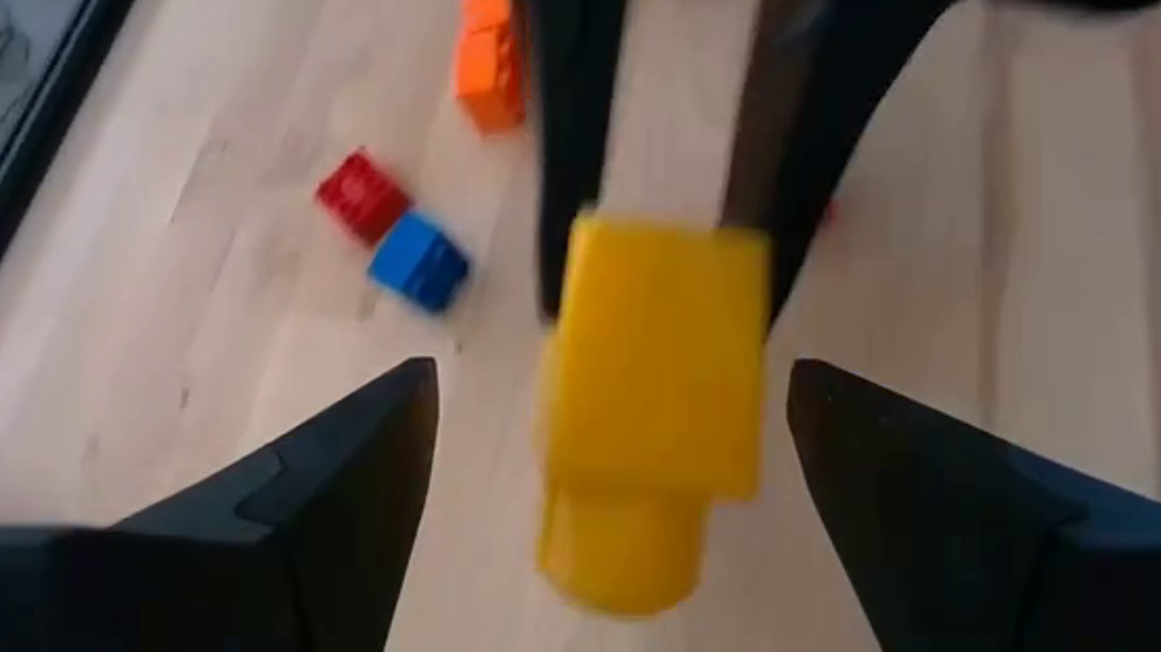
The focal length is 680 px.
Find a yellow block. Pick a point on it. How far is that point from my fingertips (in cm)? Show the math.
Where the fingertips would meet: pixel (611, 400), depth ≈ 11.0 cm
Yellow block: pixel (652, 388), depth ≈ 9.3 cm
Forward = object depth - fingertip depth = 9.3 - 11.0 = -1.7 cm
Right of the fingertips ≈ 0.4 cm
Down from the fingertips ≈ -0.4 cm
Distance = √(forward² + right² + down²) = √((-1.7)² + 0.4² + (-0.4)²) = 1.8 cm
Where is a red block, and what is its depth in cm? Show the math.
Pixel: (359, 191)
Opposite edges: (342, 219), (387, 175)
Size in the image = √((387 - 342)² + (219 - 175)²) = 63 px
Actual size ≈ 2.8 cm
Distance = focal length · actual size / size in the image = 680 · 2.8 / 63 = 30.2 cm
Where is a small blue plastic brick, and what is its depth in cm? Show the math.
Pixel: (420, 265)
Opposite edges: (383, 239), (459, 283)
Size in the image = √((459 - 383)² + (283 - 239)²) = 88 px
Actual size ≈ 3.7 cm
Distance = focal length · actual size / size in the image = 680 · 3.7 / 88 = 28.6 cm
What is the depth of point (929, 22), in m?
0.10
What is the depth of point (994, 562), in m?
0.06
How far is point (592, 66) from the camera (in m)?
0.10
